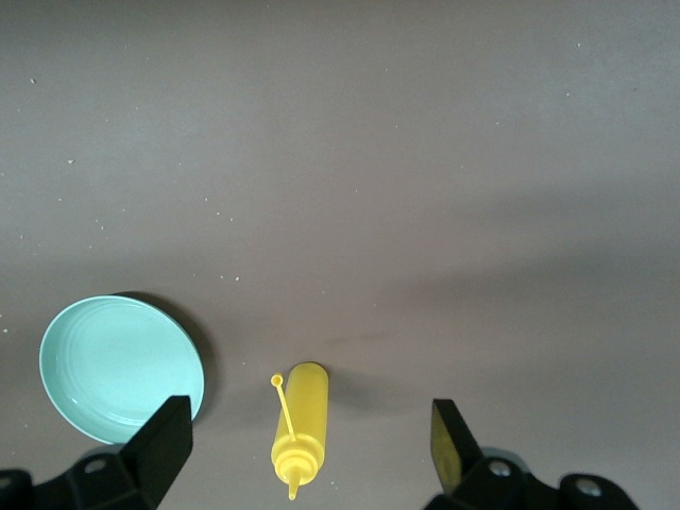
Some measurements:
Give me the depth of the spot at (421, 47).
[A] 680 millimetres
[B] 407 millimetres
[B]
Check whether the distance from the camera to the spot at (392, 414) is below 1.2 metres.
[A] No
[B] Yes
[B]
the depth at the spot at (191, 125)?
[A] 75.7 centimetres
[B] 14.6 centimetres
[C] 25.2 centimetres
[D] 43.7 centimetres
[D]
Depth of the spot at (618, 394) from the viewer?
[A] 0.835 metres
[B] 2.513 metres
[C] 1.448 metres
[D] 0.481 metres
[D]
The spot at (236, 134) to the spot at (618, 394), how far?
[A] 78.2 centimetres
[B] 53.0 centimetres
[B]
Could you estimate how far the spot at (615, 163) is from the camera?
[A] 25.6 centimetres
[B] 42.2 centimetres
[B]
